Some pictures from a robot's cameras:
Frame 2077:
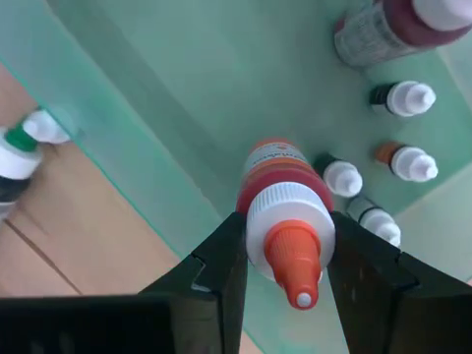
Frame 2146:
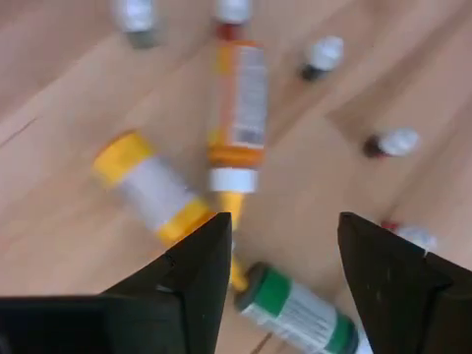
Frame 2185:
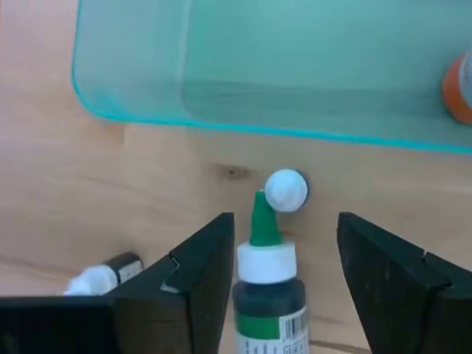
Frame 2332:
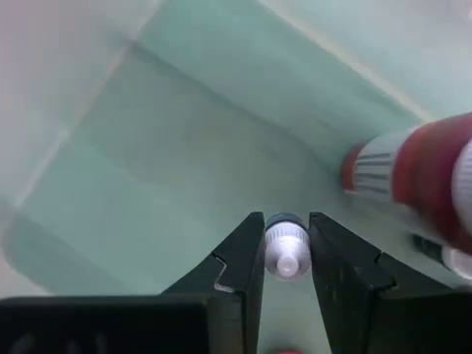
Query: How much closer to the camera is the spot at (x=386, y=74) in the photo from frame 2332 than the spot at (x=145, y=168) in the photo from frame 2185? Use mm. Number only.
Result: 49
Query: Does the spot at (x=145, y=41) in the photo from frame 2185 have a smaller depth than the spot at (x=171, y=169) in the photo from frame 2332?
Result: No
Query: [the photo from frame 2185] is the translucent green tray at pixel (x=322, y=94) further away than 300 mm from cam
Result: No
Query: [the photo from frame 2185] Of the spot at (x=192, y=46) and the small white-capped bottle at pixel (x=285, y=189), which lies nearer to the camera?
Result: small white-capped bottle at pixel (x=285, y=189)
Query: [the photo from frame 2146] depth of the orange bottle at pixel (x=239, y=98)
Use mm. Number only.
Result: 192
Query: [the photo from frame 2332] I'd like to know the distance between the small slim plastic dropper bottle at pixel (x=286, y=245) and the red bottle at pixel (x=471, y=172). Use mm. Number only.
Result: 54
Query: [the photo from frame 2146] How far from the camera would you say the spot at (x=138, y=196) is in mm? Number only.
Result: 183
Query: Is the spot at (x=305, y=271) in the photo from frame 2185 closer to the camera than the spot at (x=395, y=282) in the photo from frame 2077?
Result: No
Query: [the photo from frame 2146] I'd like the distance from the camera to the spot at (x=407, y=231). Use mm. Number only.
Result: 208
